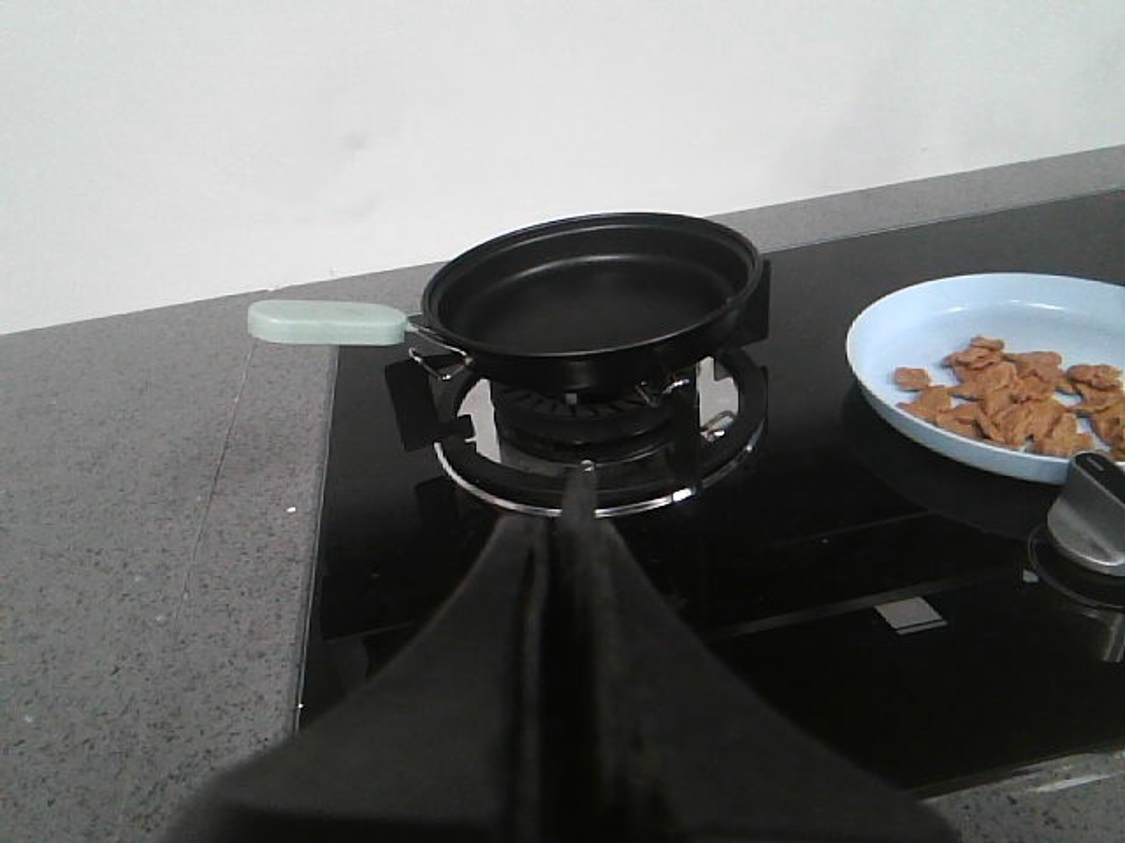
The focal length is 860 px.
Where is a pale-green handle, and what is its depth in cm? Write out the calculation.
Position in the image: (278, 320)
Edge pixels: (248, 320), (408, 325)
Size in the image = sqrt((408 - 248)^2 + (325 - 320)^2) = 160 px
True size: about 6.4 cm
Distance from the camera = focal length * true size / size in the image = 860 * 6.4 / 160 = 34.4 cm
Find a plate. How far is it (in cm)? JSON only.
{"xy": [1073, 317], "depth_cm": 48.4}
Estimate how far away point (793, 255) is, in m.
0.625
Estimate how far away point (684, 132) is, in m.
0.678
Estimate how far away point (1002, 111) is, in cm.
71.9
